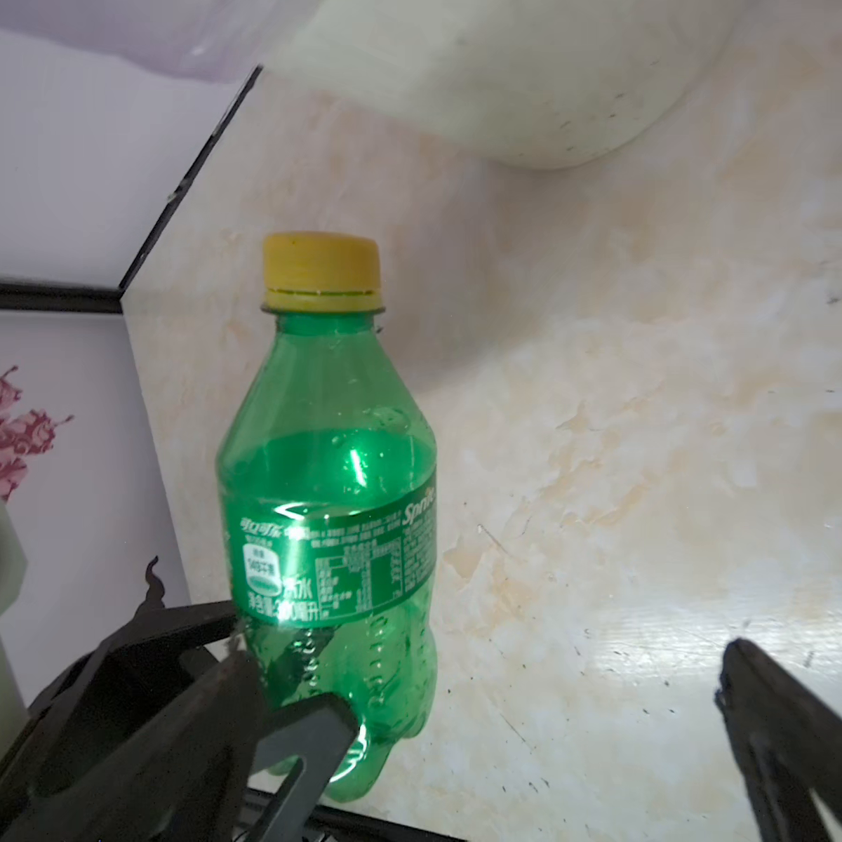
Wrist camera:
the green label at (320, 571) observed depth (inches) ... 5
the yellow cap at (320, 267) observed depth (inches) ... 5
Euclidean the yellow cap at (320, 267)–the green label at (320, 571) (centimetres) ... 7
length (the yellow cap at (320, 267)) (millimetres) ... 28
